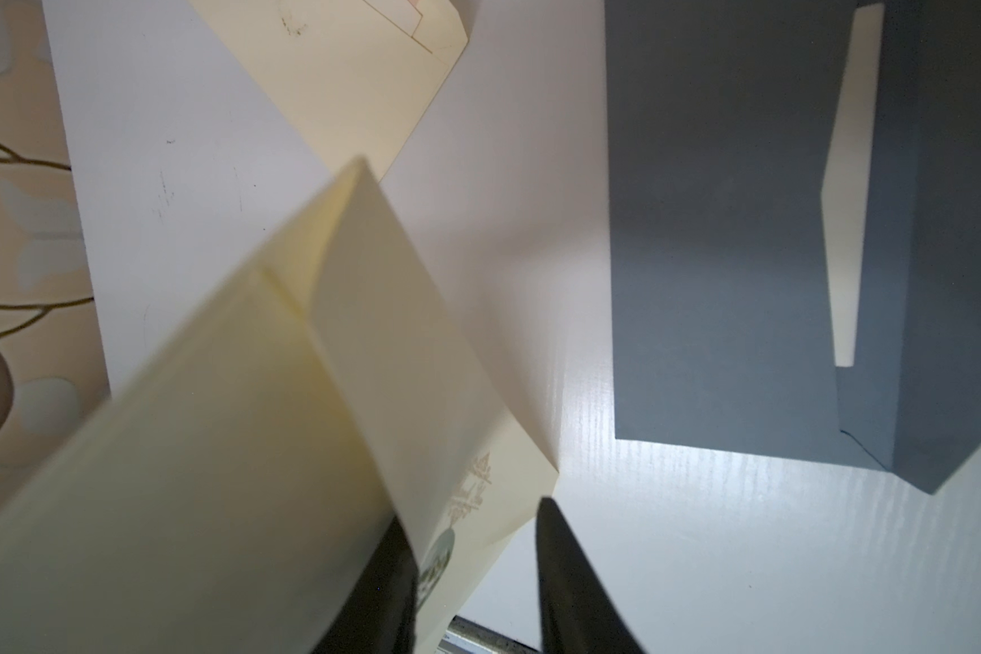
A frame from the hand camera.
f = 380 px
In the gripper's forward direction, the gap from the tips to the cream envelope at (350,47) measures 21.2 cm.
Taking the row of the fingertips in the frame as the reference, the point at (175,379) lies above it.
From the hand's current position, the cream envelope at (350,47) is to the left.
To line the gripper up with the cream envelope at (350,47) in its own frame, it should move 7.9 cm to the left and 11.8 cm up.
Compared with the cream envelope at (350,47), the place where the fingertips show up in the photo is lower.
